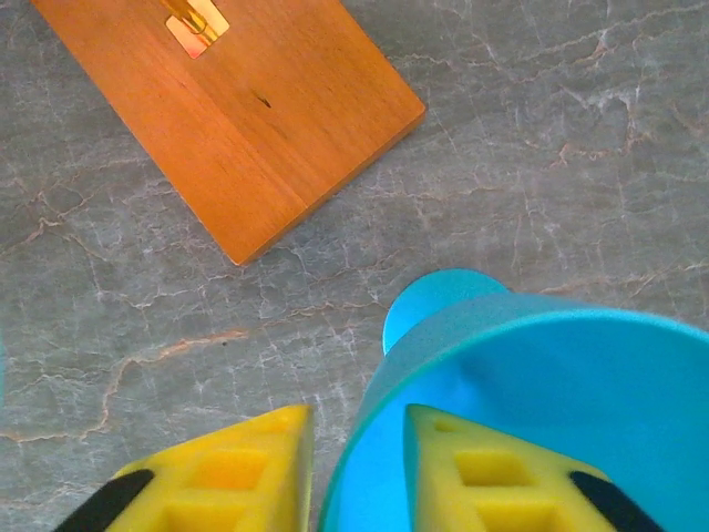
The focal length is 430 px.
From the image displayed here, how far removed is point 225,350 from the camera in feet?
0.79

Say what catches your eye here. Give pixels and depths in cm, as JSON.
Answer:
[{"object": "bowl", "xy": [576, 366], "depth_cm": 12.7}]

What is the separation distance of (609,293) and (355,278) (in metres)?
0.13

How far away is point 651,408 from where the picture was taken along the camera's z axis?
110 millimetres

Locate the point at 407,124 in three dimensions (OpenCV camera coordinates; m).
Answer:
(0.023, -0.065, 0.203)

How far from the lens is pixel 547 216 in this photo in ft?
0.71

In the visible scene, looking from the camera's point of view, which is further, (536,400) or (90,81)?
(90,81)

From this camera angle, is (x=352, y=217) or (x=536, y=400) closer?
(x=536, y=400)

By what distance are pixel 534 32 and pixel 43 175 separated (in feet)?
0.92

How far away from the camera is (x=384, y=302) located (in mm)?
230

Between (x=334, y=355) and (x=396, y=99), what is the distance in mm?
134

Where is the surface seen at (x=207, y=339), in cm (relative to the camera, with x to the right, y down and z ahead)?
(-8.5, 4.3, 24.2)

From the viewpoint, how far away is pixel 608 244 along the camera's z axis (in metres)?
0.21

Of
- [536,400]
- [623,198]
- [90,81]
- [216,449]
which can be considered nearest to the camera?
[216,449]

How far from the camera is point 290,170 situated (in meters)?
0.21

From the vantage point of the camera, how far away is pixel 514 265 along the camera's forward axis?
0.725 ft

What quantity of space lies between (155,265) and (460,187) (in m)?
0.17

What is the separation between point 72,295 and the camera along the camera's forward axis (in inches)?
9.83
